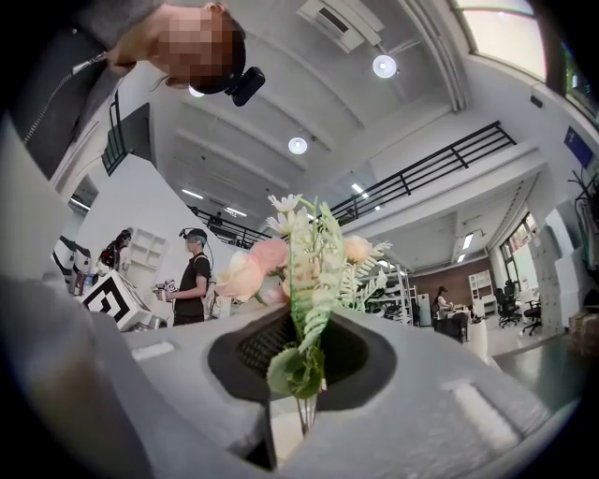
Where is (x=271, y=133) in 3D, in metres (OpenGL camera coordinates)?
(-1.059, 3.473, -4.132)

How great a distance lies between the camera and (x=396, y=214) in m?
2.442

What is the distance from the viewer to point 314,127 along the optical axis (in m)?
3.958

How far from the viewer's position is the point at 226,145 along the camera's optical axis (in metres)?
4.277

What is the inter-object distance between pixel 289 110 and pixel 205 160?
12.381 feet

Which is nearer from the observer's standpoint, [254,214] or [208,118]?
[208,118]

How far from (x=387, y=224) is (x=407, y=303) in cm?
158.2

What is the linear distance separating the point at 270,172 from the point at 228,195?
253.4 cm

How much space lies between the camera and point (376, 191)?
3239 millimetres

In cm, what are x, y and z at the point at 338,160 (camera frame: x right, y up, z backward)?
(120.2, 257.1, -443.2)

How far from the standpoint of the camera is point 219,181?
18.112 feet

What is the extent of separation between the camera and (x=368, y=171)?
13.797ft

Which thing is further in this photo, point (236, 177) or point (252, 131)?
point (236, 177)

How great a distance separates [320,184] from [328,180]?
36.3 centimetres

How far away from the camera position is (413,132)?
104.94 inches

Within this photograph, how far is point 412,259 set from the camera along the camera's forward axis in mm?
4273

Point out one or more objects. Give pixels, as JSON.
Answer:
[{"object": "blooms", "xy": [254, 272]}, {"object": "stems", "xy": [304, 414]}]

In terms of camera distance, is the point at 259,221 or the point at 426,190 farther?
the point at 259,221
